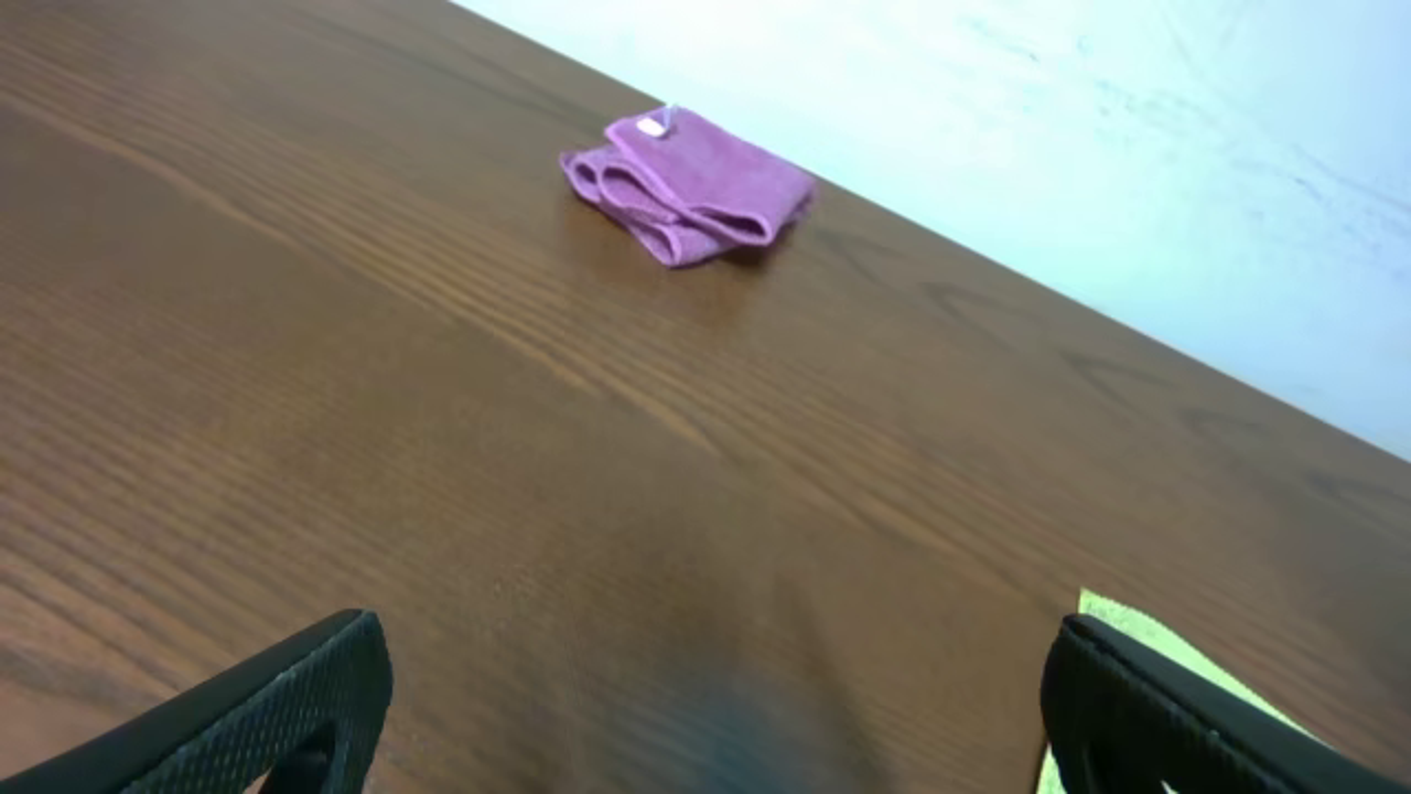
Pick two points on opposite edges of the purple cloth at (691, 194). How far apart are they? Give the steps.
Actual span ≈ 11.7 cm
Edge pixels: (603, 148), (775, 238)
Apparent span = √((775 - 603)² + (238 - 148)²) = 194 px
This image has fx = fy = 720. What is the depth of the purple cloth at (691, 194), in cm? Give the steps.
Depth = focal length · actual span / apparent span = 720 · 11.7 / 194 = 43.4 cm
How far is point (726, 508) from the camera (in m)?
0.309
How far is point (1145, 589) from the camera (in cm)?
36.1
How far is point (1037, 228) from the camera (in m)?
0.588
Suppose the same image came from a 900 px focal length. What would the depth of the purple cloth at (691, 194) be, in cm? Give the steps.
Depth = focal length · actual span / apparent span = 900 · 11.7 / 194 = 54.3 cm
